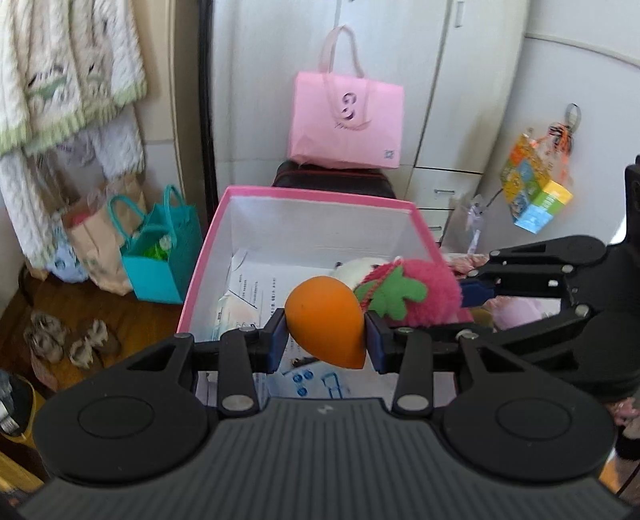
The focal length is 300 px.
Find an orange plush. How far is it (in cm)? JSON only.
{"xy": [325, 318], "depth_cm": 12.9}
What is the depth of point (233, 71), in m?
0.732
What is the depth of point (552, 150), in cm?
67.0
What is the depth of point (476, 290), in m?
0.177
